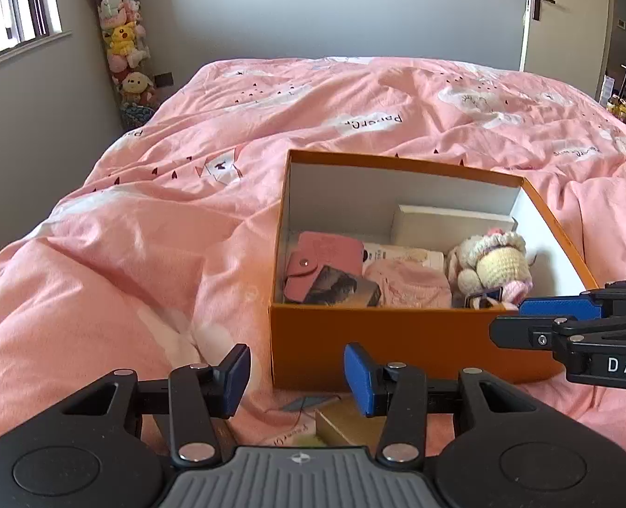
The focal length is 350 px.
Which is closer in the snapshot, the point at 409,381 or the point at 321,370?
the point at 409,381

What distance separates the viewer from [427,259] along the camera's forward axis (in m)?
0.379

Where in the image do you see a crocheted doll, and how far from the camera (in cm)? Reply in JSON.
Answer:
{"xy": [493, 261], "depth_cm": 30.8}

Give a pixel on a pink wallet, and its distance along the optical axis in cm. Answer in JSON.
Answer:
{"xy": [321, 256], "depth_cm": 38.2}

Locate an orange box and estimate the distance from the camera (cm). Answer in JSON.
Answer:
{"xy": [391, 330], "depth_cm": 22.4}

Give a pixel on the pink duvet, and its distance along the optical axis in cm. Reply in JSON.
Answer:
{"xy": [135, 247], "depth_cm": 31.8}

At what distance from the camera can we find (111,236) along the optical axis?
315 millimetres

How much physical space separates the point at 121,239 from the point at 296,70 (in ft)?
3.150

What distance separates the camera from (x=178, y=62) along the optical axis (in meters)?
1.850

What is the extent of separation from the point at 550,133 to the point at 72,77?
2.072 m

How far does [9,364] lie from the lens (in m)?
0.150

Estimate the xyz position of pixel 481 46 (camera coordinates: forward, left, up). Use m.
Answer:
(1.708, -1.071, 1.317)

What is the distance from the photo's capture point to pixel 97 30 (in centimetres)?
144.2

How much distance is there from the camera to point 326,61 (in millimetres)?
1132

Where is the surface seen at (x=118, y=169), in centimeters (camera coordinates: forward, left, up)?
(56.5, 36.3, 16.3)

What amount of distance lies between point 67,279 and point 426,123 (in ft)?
2.328

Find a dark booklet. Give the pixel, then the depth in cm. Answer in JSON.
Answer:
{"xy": [340, 286], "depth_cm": 31.0}

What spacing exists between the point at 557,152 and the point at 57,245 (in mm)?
943

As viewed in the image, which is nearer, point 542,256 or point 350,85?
point 542,256

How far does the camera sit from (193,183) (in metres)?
0.531

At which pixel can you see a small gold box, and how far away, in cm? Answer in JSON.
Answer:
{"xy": [345, 423], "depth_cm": 22.3}

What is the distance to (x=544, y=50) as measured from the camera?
1574 millimetres

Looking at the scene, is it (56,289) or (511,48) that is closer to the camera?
(56,289)
